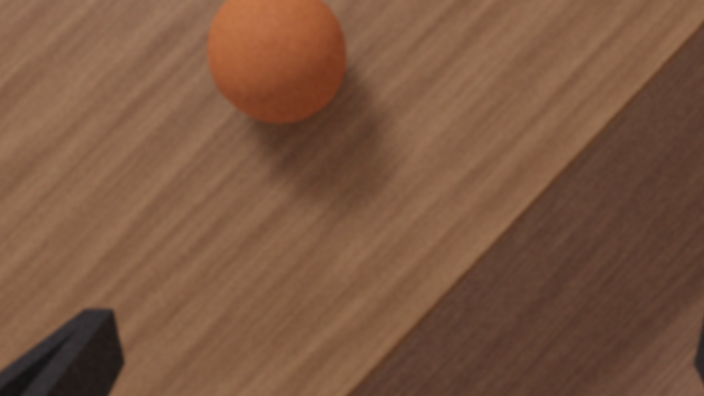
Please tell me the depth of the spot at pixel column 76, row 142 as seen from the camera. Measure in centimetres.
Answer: Approx. 22.7 centimetres.
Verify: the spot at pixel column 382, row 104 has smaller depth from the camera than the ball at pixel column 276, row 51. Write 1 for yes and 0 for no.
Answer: 0
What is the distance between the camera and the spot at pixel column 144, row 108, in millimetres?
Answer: Approx. 227 millimetres.
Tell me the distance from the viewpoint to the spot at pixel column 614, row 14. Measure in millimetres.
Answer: Approx. 227 millimetres.
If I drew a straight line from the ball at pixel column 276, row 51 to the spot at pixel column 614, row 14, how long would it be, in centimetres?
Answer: Approx. 11.5 centimetres.
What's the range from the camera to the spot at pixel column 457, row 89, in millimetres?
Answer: Approx. 227 millimetres.
